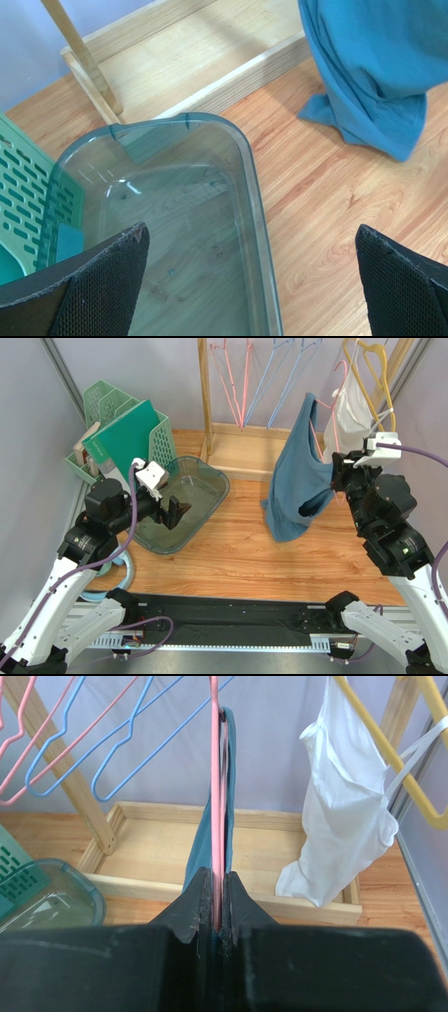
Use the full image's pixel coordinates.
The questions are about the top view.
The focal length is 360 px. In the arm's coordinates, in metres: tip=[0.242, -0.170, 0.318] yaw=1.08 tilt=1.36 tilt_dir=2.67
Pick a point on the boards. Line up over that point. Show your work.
Boards: pixel (256, 70)
Where the gripper would land: (269, 315)
Offset right in the picture ≈ -0.017 m
Offset up in the picture ≈ 0.361 m
Picture right, in the arm's axes = (cos(yaw), sin(yaw)) = (cos(1.08), sin(1.08)) = (0.471, 0.882)
Picture up, in the arm's axes = (-sin(yaw), cos(yaw)) = (-0.882, 0.471)
Move = offset right * picture right + offset up * picture up = -0.017 * (0.471, 0.882) + 0.361 * (-0.882, 0.471) = (-0.326, 0.155) m
Goal = tip + move = (0.242, -0.170) + (-0.326, 0.155) = (-0.084, -0.015) m
Distance to move = sqrt((-0.326)^2 + 0.155^2) = 0.361 m
Already lined up (within 0.02 m)? 0.361 >= 0.02, so no
